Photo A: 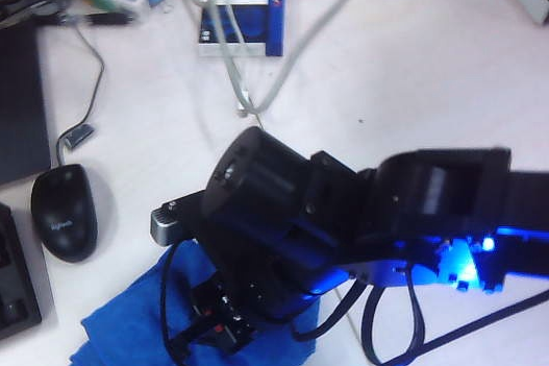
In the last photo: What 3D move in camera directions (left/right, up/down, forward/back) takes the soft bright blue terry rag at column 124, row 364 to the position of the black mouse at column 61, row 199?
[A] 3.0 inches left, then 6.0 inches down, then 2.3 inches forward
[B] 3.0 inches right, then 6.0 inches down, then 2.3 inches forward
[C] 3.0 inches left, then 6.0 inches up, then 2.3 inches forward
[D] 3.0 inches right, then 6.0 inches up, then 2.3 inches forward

C

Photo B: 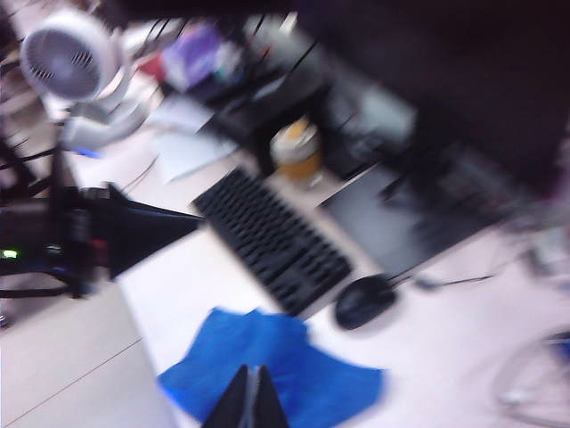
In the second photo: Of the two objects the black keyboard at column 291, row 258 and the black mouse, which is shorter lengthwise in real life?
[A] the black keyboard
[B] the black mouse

B

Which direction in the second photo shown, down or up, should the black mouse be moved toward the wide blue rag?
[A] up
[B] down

B

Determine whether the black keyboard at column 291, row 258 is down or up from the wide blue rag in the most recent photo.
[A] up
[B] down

A

